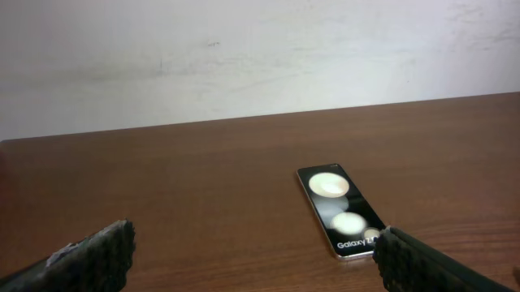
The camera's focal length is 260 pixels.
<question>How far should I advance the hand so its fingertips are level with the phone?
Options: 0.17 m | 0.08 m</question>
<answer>0.17 m</answer>
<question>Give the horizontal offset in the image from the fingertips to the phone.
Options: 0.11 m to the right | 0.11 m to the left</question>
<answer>0.11 m to the right</answer>
